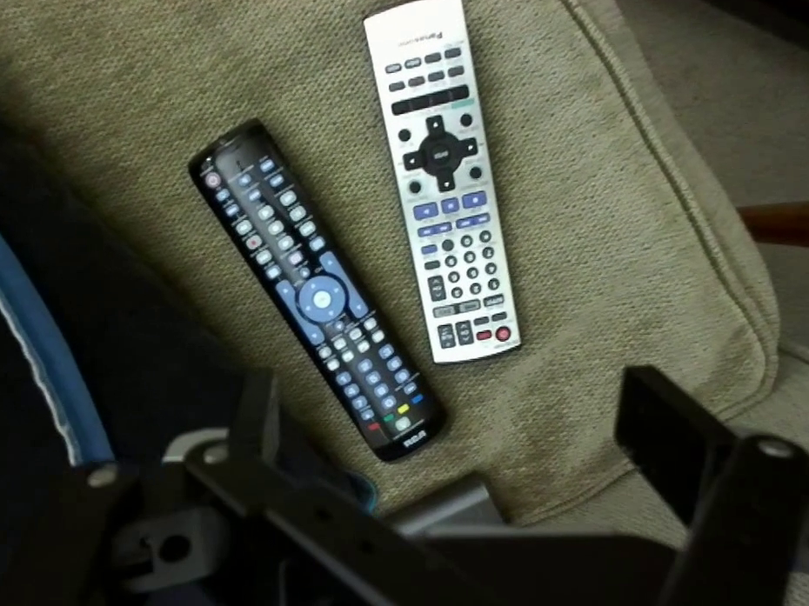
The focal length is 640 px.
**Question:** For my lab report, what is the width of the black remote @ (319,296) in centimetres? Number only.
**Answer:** 4.5

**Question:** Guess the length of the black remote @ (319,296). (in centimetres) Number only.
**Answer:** 20.3

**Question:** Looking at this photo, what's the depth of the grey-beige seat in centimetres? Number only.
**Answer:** 35.9

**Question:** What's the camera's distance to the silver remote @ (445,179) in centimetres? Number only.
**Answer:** 33.6

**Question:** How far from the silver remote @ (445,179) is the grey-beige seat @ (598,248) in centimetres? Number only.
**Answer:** 9.9

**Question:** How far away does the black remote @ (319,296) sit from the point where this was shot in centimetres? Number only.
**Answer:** 34.1

